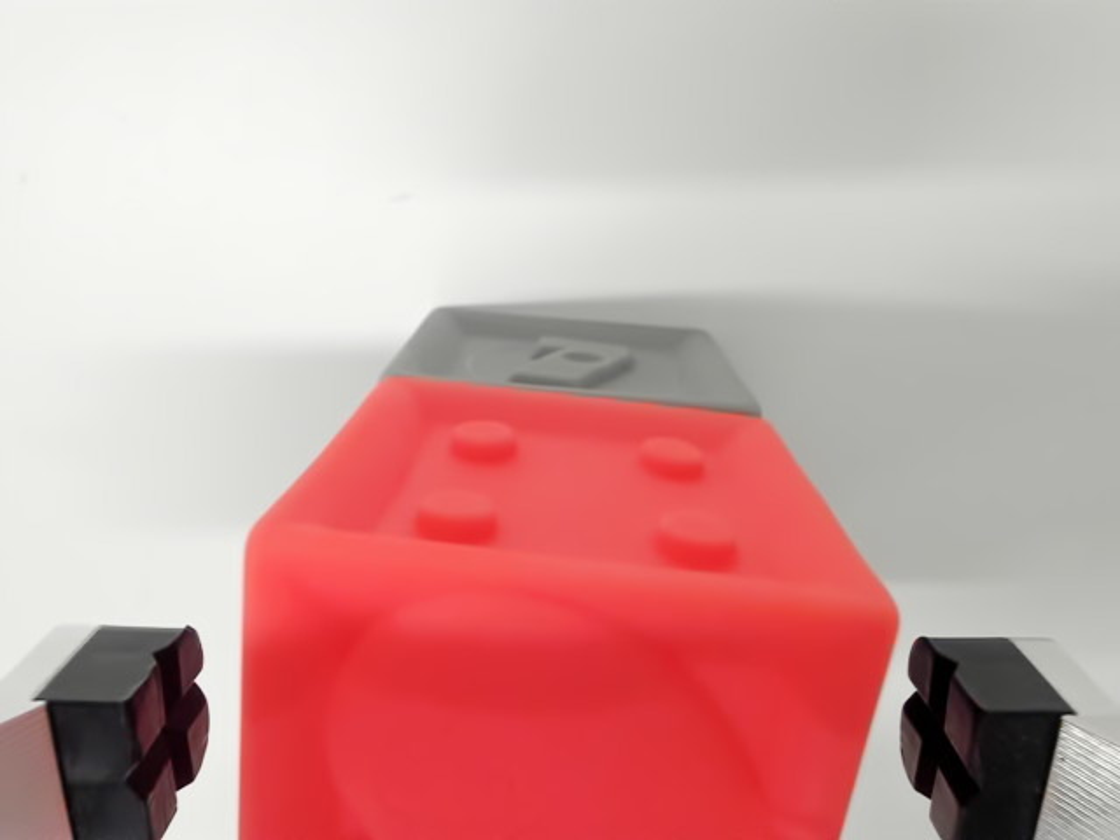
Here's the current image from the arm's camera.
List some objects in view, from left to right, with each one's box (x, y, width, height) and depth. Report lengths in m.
1. red block: [242, 378, 654, 462], 0.073 m
2. gray block: [385, 308, 375, 107], 0.155 m

